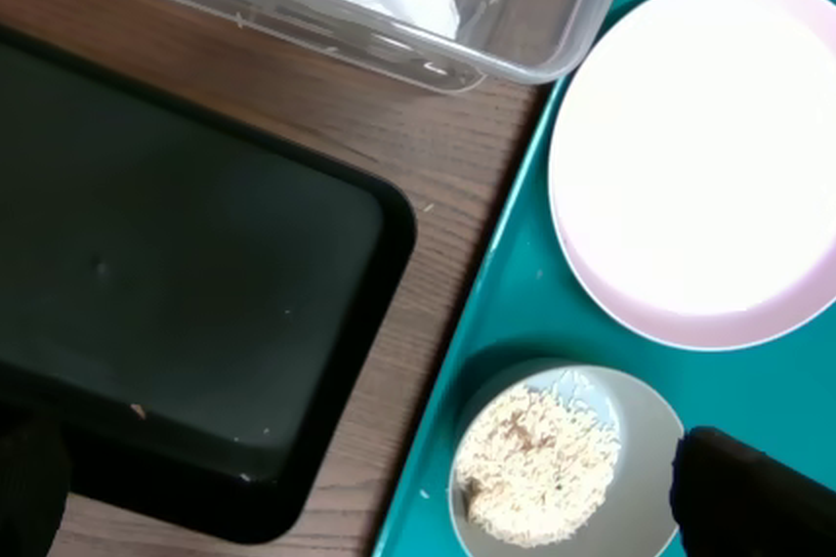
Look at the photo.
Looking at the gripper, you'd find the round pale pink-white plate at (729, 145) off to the right in this shot.
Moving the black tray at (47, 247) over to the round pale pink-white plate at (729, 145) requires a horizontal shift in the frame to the right.
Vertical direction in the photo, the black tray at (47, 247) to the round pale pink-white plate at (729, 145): up.
